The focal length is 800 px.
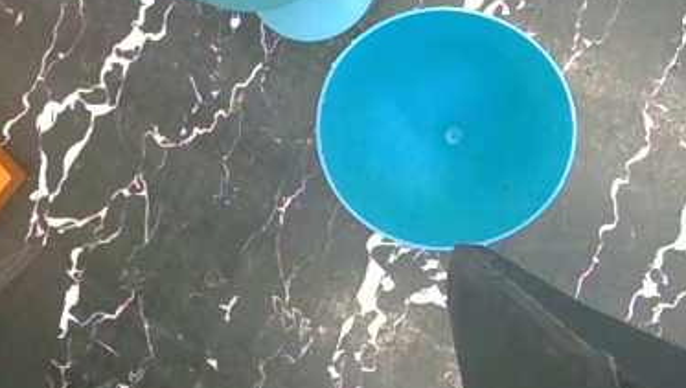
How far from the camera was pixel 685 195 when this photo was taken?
1.364 ft

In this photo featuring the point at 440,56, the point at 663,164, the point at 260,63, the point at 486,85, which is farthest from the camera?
the point at 260,63

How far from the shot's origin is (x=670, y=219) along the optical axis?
41.8cm

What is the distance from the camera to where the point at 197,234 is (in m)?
0.46

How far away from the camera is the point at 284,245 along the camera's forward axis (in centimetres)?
45.2

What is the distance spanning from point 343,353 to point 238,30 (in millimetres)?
191

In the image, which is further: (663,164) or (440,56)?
(663,164)

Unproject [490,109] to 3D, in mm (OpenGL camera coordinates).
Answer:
(63, 37, -355)

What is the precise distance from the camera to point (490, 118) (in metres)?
0.36

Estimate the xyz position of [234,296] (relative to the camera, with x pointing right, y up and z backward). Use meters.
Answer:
(-0.064, -0.059, -0.459)

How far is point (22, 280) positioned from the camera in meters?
0.12

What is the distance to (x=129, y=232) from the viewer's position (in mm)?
467

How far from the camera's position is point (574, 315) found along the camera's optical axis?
108mm

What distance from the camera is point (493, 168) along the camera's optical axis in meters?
0.35

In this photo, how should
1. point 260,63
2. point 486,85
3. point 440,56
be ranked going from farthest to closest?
point 260,63
point 486,85
point 440,56

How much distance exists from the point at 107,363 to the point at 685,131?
0.35 m

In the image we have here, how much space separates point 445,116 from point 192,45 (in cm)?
16.4

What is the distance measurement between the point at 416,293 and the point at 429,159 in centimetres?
9.8

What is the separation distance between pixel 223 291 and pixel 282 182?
0.238 ft

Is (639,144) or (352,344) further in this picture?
(352,344)

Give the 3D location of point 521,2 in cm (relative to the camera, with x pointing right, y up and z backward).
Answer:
(9.2, 10.0, -42.1)

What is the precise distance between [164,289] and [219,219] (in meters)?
0.06

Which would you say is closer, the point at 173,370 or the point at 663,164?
the point at 663,164
